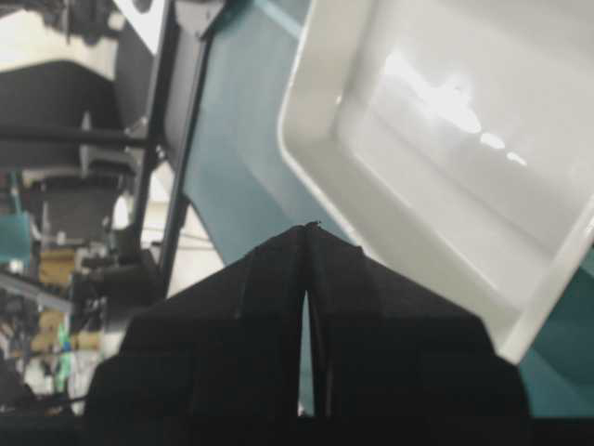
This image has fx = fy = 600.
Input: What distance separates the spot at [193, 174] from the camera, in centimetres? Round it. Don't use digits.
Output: Seventy-seven centimetres.
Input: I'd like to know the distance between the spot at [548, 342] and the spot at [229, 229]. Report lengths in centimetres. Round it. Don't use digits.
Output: Forty-two centimetres.
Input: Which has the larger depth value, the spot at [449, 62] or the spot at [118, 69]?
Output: The spot at [118, 69].
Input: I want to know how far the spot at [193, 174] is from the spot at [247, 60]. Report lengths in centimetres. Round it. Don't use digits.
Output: Twenty centimetres.
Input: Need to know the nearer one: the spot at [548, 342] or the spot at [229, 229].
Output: The spot at [548, 342].
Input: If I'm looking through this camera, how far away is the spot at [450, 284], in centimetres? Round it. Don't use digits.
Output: Thirty-six centimetres.
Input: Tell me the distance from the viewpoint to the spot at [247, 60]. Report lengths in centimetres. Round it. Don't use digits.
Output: Sixty-three centimetres.
